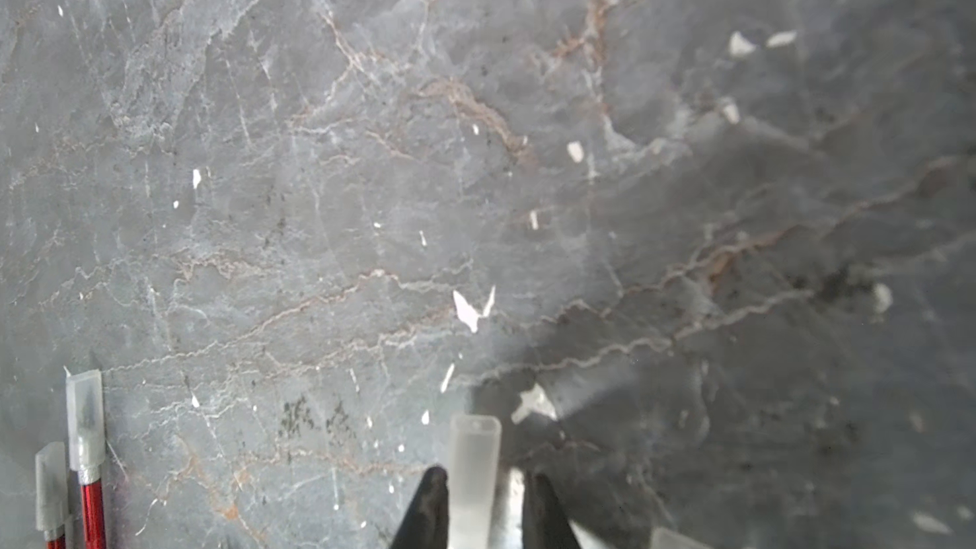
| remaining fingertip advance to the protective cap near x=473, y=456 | 11mm |
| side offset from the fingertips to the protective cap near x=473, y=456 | left 5mm |
